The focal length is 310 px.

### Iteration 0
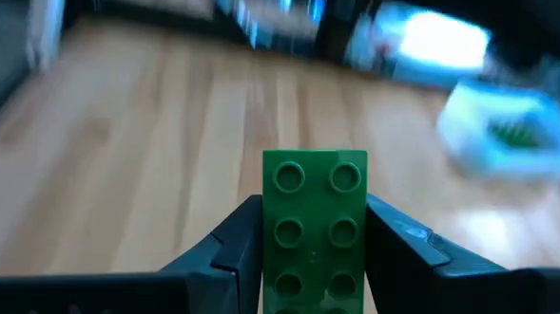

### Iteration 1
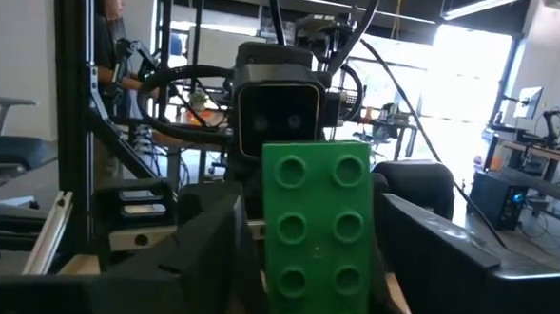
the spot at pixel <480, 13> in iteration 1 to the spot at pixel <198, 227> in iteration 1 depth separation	164.2 inches
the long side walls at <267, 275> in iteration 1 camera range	3.6 inches
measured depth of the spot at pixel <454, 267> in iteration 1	2.8 inches
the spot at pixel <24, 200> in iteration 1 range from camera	84.6 inches
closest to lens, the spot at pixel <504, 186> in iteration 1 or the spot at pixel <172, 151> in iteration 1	the spot at pixel <172, 151> in iteration 1
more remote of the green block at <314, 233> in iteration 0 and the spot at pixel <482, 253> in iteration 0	the spot at pixel <482, 253> in iteration 0
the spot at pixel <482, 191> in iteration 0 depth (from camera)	14.8 inches
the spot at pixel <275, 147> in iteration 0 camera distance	13.5 inches
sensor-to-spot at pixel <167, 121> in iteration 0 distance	12.9 inches
